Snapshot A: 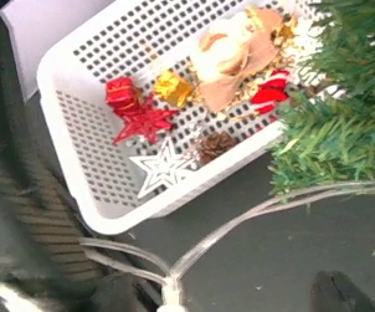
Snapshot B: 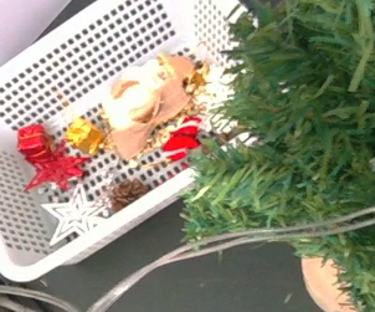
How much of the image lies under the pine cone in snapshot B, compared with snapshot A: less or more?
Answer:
Less.
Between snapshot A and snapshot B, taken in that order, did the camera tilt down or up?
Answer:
Up.
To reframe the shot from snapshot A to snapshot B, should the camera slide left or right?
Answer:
Right.
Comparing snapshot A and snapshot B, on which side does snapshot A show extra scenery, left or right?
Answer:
Left.
